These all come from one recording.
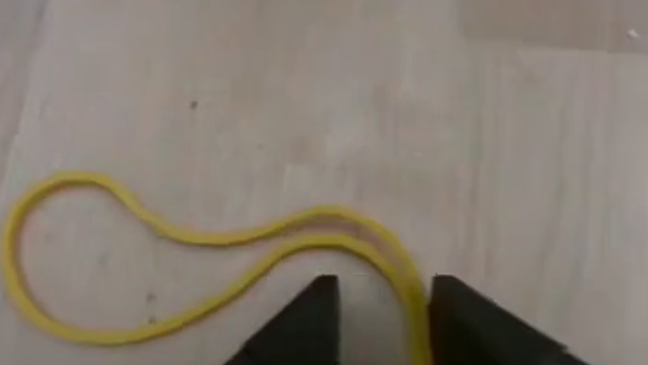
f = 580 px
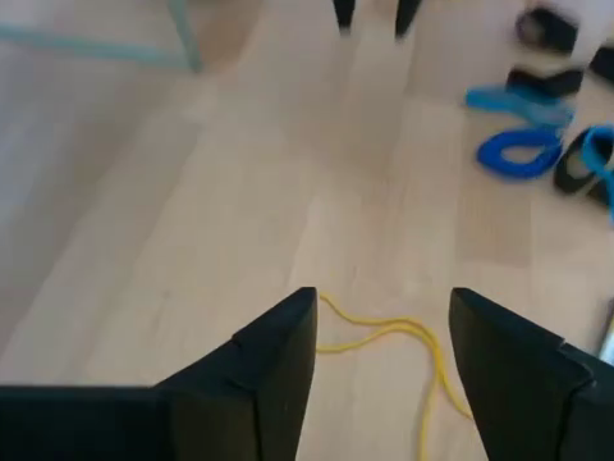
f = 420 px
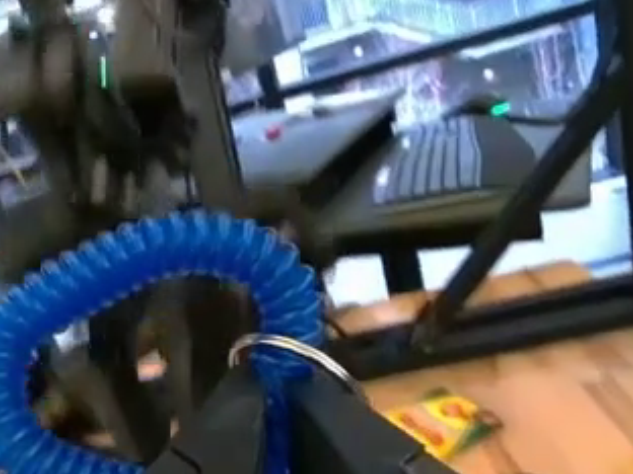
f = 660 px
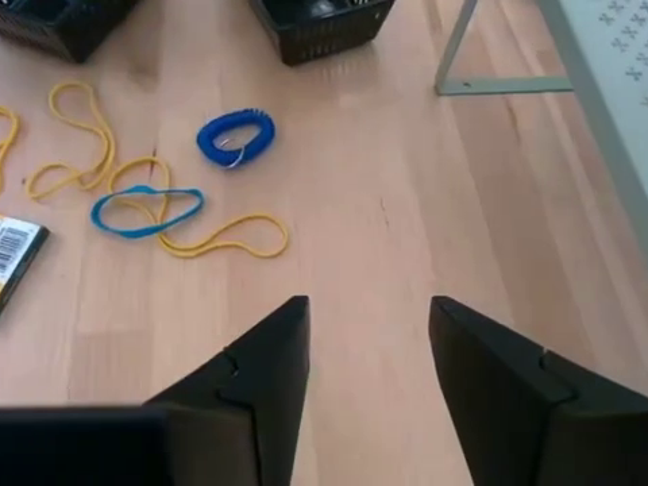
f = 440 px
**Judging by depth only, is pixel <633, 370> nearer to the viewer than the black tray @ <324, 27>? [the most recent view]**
yes

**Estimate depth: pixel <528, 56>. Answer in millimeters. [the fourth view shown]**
approx. 392 mm

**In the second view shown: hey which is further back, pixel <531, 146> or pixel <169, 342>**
pixel <531, 146>

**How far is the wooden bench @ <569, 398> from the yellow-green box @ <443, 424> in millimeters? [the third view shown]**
approx. 104 mm

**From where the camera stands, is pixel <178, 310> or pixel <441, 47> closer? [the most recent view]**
pixel <178, 310>

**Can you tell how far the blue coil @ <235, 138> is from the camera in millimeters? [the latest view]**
approx. 337 mm

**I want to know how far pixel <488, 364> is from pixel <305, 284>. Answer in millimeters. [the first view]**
approx. 36 mm

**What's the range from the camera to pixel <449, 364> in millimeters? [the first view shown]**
approx. 90 mm

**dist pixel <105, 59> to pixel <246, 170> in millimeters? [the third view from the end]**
approx. 176 mm

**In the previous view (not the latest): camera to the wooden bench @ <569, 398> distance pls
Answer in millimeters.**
approx. 556 mm

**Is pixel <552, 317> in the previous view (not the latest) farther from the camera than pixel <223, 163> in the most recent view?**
yes

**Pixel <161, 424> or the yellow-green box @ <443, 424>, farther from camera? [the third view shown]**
the yellow-green box @ <443, 424>

